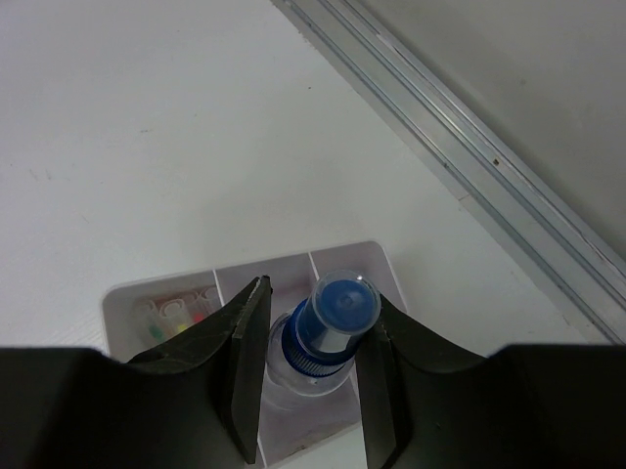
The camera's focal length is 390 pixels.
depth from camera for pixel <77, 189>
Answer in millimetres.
322
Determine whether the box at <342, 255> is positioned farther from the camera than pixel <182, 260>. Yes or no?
No
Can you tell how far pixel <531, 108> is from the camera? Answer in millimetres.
366
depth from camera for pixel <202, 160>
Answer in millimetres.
332
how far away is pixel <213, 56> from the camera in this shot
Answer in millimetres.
367
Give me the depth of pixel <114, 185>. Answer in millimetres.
324
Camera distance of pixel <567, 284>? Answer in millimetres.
327
